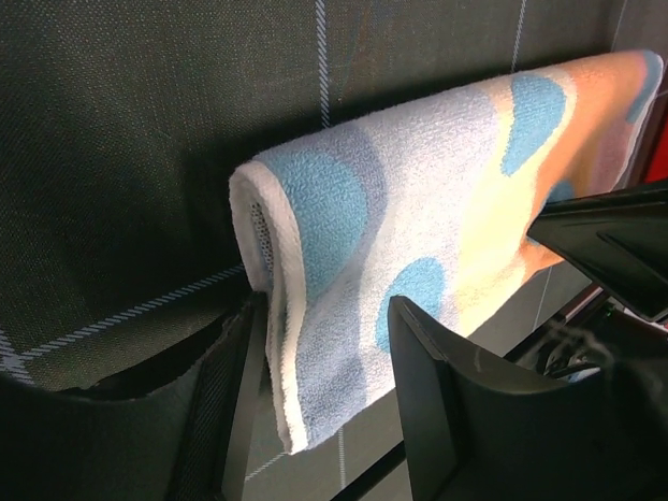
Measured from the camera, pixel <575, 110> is 19cm away.
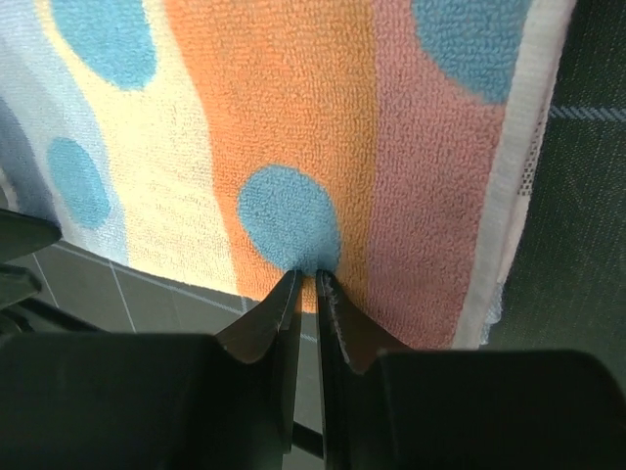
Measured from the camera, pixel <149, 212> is 17cm away.
